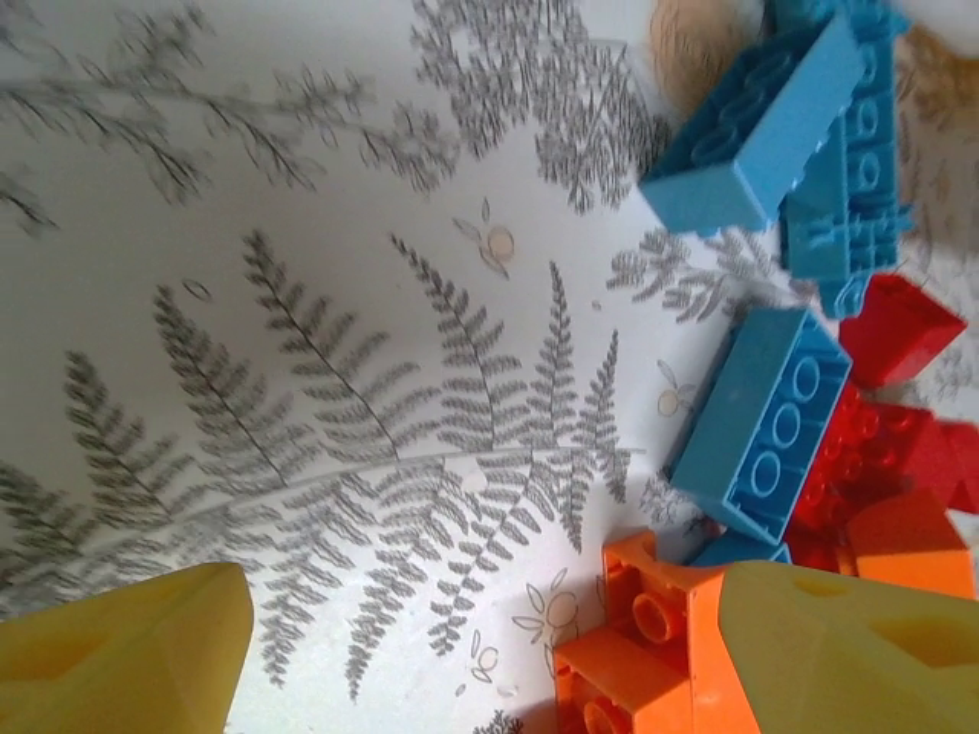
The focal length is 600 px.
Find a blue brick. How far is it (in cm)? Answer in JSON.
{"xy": [742, 465], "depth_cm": 16.9}
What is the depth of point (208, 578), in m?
0.083
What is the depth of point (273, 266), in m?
0.118
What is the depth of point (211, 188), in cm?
11.1
